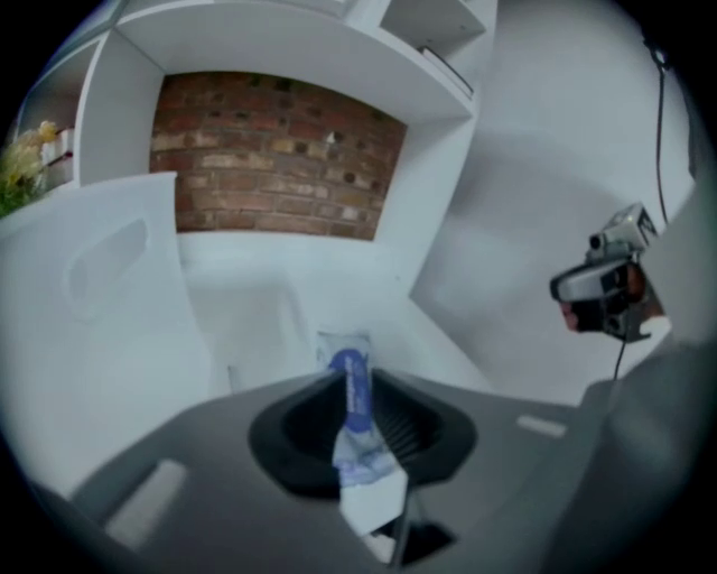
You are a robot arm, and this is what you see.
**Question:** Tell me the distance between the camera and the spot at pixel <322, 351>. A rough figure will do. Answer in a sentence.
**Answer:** The estimated depth of the spot at pixel <322, 351> from the camera is 26 cm.

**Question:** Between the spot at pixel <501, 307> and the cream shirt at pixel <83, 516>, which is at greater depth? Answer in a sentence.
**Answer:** I don't see any cream shirt in this image.

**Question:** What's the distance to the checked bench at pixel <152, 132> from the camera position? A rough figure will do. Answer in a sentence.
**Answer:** This photo doesn't show any checked bench.

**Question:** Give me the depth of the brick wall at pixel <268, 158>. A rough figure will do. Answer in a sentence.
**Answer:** The brick wall at pixel <268, 158> has a depth from the camera of 37 cm.

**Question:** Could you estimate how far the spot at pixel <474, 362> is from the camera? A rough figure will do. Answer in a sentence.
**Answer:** The camera's distance to the spot at pixel <474, 362> comes out to 58 cm.

